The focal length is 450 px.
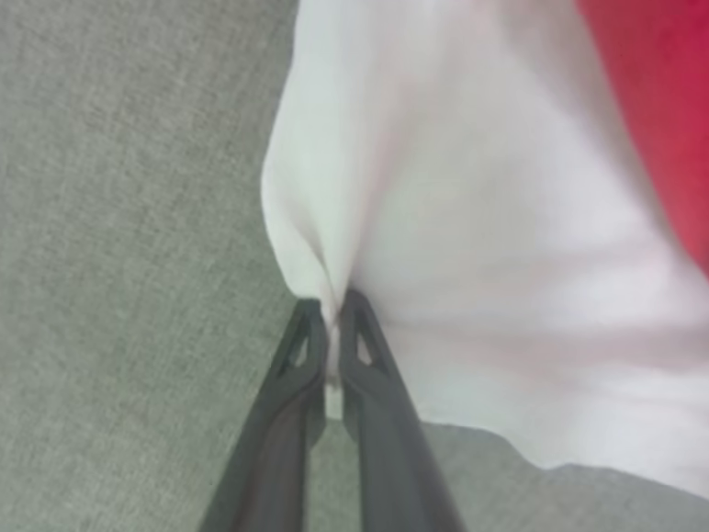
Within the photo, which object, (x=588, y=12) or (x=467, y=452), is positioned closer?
(x=588, y=12)

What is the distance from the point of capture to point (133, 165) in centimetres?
9.8

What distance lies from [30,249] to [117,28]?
0.056 m

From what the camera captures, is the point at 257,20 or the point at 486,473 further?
the point at 486,473

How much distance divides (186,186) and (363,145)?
39mm

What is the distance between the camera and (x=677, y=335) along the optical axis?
0.098 m

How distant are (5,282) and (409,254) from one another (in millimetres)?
101

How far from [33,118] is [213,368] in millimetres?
70

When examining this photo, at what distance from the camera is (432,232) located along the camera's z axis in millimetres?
100

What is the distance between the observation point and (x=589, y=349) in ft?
0.330

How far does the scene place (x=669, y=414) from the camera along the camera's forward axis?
10.2 centimetres

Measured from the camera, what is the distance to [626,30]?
0.084 meters

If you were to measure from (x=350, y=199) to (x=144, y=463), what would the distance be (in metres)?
0.090

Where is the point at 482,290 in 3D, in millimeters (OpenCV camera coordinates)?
(28, 6, 100)

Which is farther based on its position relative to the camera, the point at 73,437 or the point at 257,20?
the point at 73,437

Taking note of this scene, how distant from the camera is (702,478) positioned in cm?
10.4

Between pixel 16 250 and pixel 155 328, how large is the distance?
0.040 meters

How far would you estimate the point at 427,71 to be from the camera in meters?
0.093

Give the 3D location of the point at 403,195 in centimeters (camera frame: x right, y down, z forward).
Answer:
(1.1, -1.6, 9.9)

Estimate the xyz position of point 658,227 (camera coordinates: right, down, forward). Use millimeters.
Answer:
(65, -8, 95)

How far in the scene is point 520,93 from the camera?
0.094 metres
